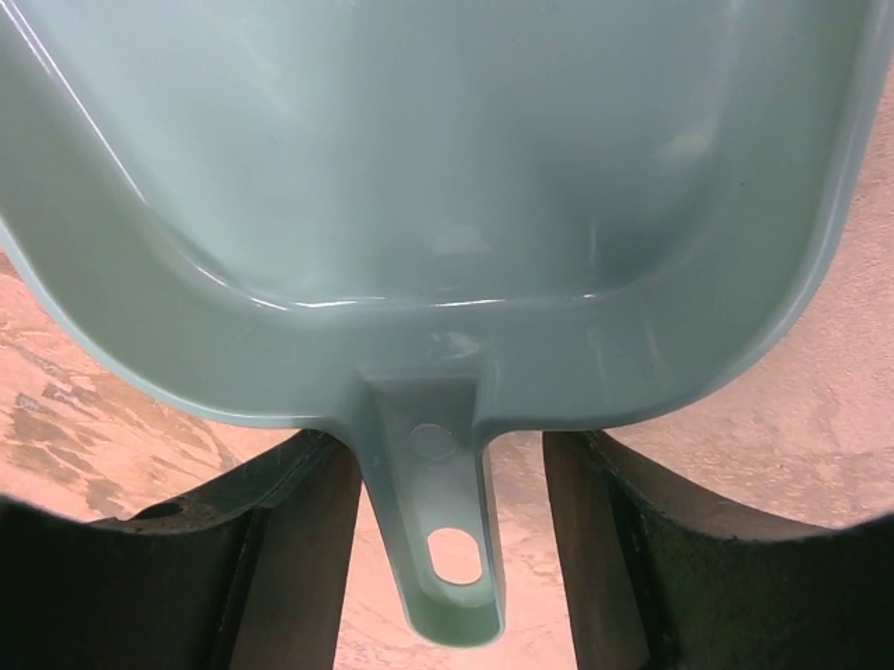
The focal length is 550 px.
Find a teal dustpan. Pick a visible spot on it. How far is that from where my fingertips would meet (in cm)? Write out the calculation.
Where the fingertips would meet: pixel (452, 409), depth ≈ 14.9 cm
Teal dustpan: pixel (421, 229), depth ≈ 11.7 cm
Ahead = object depth − fingertip depth = 11.7 − 14.9 = -3.2 cm
Right of the fingertips ≈ -0.6 cm
Down from the fingertips ≈ -4.2 cm
Straight-line distance = √(ahead² + right² + down²) = √((-3.2)² + (-0.6)² + (-4.2)²) = 5.3 cm
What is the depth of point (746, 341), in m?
0.10
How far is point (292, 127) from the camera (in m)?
0.10
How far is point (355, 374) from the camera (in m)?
0.12
